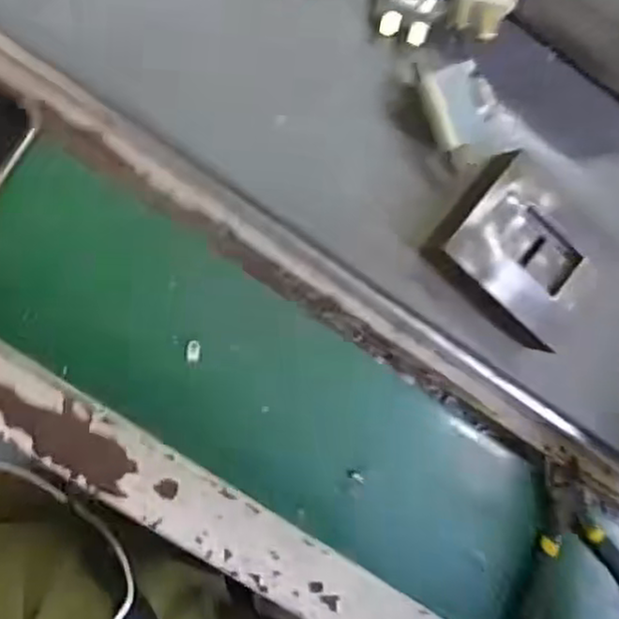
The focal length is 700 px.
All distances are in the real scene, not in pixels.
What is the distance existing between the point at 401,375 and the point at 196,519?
144mm

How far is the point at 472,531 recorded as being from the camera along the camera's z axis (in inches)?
17.54

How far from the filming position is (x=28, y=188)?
336 millimetres

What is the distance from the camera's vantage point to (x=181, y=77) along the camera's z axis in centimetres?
34.0

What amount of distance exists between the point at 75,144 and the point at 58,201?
0.100ft

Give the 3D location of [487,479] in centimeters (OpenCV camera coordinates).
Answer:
(9.8, 9.6, 44.2)

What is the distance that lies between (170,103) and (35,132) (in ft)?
0.230

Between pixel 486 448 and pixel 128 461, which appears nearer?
pixel 128 461

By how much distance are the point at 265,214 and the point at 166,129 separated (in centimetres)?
6.8

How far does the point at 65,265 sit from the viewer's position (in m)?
0.352

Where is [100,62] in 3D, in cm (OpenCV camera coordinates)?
(-10.4, -12.4, 33.1)

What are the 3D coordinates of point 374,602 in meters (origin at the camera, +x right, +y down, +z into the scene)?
(0.032, 0.160, 0.416)

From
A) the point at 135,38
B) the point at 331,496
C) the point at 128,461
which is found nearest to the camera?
the point at 135,38

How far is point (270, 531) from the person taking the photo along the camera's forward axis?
0.397 m

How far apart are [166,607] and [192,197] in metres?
0.224

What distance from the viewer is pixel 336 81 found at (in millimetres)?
351

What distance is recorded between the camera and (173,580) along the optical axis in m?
0.408

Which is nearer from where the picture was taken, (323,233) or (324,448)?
(323,233)

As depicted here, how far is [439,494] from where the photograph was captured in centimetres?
44.5

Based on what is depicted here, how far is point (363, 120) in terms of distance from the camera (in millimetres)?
358

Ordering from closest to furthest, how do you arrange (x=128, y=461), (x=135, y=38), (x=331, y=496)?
(x=135, y=38)
(x=128, y=461)
(x=331, y=496)

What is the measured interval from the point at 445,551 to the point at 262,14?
0.320m

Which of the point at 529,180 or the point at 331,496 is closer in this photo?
the point at 529,180
